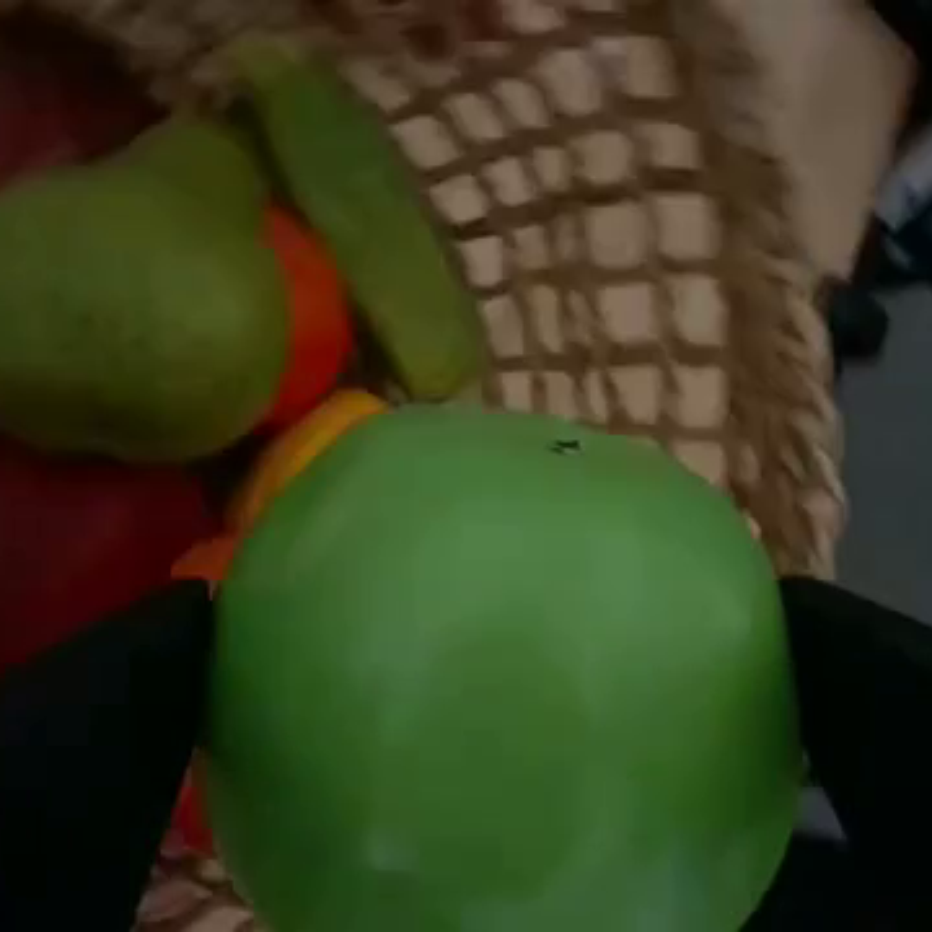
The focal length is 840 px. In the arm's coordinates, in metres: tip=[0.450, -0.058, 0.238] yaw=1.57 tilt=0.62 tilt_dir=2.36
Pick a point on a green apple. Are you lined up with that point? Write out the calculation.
Green apple: at (495, 658)
Spot straight below the gripper: (503, 620)
Offset right in the picture ≈ -0.015 m
Offset up in the picture ≈ -0.001 m
Picture right, in the arm's axes = (cos(yaw), sin(yaw)) = (cos(1.57), sin(1.57)) = (0.001, 1.000)
Picture up, in the arm's axes = (-sin(yaw), cos(yaw)) = (-1.000, 0.001)
Move = offset right × picture right + offset up × picture up = -0.015 × (0.001, 1.000) + (-0.001) × (-1.000, 0.001) = (0.001, -0.015) m
Target = tip + move = (0.450, -0.058) + (0.001, -0.015) = (0.451, -0.073) m
Distance to move = √(0.001² + (-0.015)²) = 0.015 m
Lined up (within 0.02 m)? 0.015 < 0.02, so yes
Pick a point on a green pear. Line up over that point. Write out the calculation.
Green pear: at (110, 306)
Spot straight below the gripper: (503, 620)
Offset right in the picture ≈ -0.040 m
Offset up in the picture ≈ 0.062 m
Picture right, in the arm's axes = (cos(yaw), sin(yaw)) = (cos(1.57), sin(1.57)) = (0.001, 1.000)
Picture up, in the arm's axes = (-sin(yaw), cos(yaw)) = (-1.000, 0.001)
Move = offset right × picture right + offset up × picture up = -0.040 × (0.001, 1.000) + 0.062 × (-1.000, 0.001) = (-0.062, -0.040) m
Target = tip + move = (0.450, -0.058) + (-0.062, -0.040) = (0.388, -0.098) m
Distance to move = √((-0.062)² + (-0.040)²) = 0.074 m
Lined up already (within 0.02 m)? 0.074 ≥ 0.02, so no
